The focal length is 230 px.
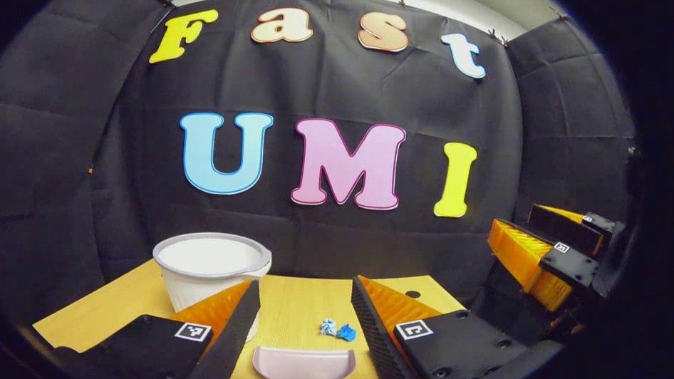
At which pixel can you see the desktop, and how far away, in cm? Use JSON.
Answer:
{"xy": [302, 302], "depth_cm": 60.5}

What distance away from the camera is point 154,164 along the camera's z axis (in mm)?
621

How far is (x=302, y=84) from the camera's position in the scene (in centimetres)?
64.9

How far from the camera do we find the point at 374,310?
0.104m

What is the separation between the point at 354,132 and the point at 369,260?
0.493 m

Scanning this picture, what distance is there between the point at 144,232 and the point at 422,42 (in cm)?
141.5

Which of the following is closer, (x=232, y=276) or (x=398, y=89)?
(x=232, y=276)

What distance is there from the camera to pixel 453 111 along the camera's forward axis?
0.715 metres

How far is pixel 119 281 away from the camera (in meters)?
0.409

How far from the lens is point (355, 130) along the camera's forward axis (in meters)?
0.685

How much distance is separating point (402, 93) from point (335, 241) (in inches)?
23.55

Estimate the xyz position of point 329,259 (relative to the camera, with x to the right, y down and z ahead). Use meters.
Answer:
(-0.020, 0.273, 0.748)

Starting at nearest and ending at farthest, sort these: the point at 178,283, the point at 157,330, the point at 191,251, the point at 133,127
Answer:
the point at 157,330, the point at 178,283, the point at 191,251, the point at 133,127

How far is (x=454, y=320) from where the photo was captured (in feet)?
0.246

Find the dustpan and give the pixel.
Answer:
[304,368]

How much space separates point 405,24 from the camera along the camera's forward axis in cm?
66.3

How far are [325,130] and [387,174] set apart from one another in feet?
0.819

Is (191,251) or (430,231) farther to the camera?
(430,231)

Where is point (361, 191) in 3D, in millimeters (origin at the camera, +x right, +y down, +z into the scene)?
(78, 9, 713)
